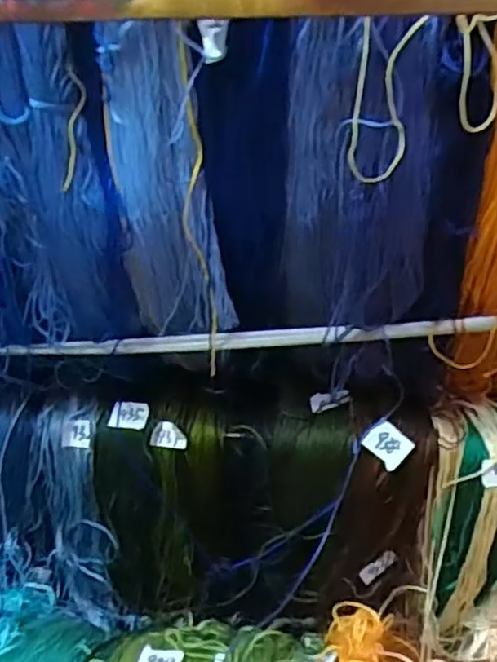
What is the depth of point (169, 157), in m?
0.31
